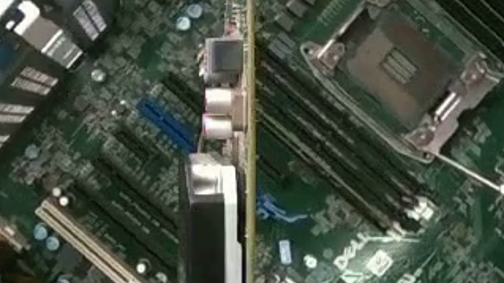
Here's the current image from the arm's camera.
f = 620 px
Query: If the photo were rotated a quarter turn counterclockwise, would the green motherboard located at <395, 253> end up nearer the top or bottom?
Result: top
Query: After turning this image 90 degrees to the left, is the green motherboard located at <395, 253> in the bottom or top half?
Result: top
Query: For a grab at the centre of this view, which way would the grab be too far relative to the square metal CPU socket, right or left?
Result: left
